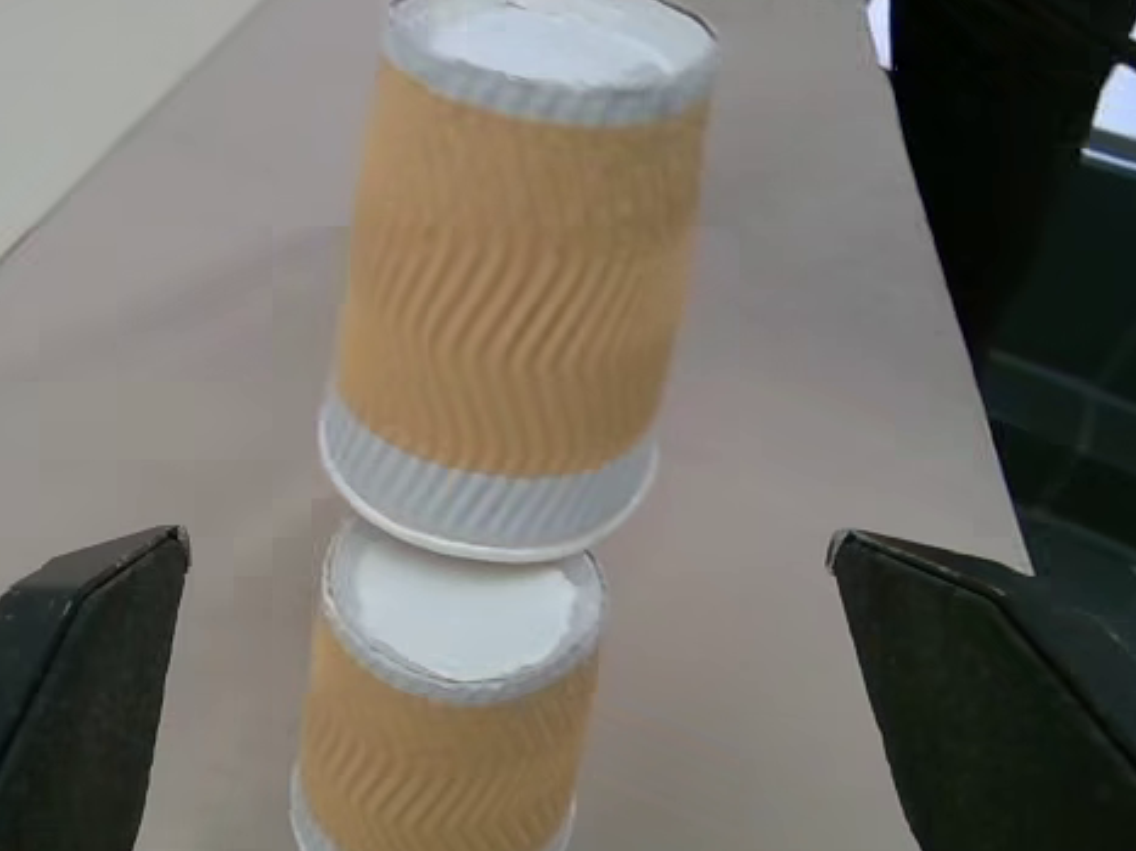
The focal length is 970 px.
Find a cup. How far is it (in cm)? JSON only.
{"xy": [533, 151], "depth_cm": 12.7}
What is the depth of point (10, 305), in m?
0.36
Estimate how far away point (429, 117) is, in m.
0.13
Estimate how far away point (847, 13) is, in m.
0.68
